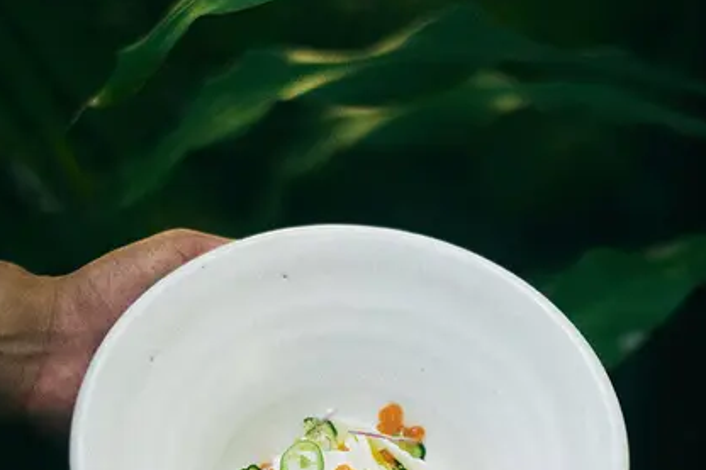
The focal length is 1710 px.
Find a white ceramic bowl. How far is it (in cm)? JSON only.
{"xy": [352, 362], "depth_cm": 77.7}
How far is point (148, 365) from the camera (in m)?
0.712
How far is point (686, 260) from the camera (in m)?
0.822
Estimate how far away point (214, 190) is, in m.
0.973
